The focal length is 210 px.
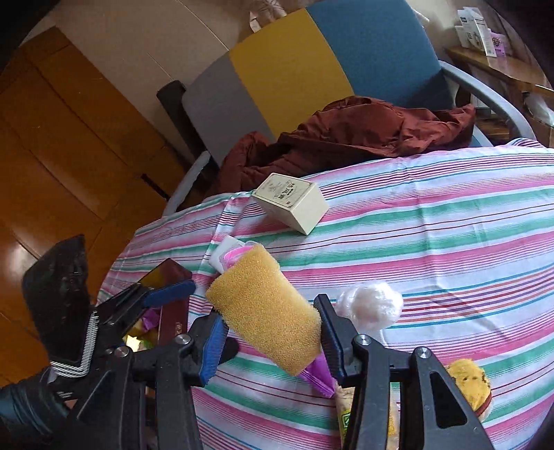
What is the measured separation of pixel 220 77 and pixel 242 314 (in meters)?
0.986

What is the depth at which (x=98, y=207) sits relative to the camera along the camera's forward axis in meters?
0.903

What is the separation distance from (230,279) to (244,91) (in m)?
0.894

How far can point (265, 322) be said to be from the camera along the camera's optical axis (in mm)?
100

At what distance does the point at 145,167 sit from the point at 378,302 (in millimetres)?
1486

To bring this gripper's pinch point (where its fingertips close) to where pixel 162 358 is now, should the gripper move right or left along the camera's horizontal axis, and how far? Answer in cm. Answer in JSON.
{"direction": "left", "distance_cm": 4.3}

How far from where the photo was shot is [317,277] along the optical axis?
0.241 m

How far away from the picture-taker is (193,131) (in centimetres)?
101.5

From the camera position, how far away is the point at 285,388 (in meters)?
0.181

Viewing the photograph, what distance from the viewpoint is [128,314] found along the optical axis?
0.524 ft

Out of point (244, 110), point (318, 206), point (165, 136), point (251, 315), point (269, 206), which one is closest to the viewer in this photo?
point (251, 315)

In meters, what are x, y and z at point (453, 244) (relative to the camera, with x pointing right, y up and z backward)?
(0.192, -0.003, -0.165)

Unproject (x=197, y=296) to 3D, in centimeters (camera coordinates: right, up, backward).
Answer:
(-12.9, -9.4, -34.3)

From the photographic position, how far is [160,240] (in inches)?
23.86

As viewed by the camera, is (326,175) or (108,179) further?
(108,179)

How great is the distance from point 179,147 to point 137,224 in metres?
0.664

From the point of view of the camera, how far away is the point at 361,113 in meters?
0.339

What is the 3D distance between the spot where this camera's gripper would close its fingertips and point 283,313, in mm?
29

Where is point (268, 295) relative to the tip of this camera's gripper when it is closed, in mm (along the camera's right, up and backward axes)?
(-3, 10, 26)

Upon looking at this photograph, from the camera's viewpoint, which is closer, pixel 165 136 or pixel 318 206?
pixel 318 206

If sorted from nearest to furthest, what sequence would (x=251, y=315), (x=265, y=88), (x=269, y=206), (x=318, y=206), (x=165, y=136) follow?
(x=251, y=315) < (x=318, y=206) < (x=269, y=206) < (x=265, y=88) < (x=165, y=136)

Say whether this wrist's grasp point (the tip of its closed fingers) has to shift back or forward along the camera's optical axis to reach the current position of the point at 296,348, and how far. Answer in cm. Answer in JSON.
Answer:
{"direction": "back", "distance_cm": 3.2}

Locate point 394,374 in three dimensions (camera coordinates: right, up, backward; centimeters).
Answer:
(4.8, -5.2, -6.1)

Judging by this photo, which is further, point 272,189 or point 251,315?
point 272,189

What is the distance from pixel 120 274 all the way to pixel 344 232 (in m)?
0.887

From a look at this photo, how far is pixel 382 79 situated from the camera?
0.499m

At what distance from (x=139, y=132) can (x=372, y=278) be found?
63.00 inches
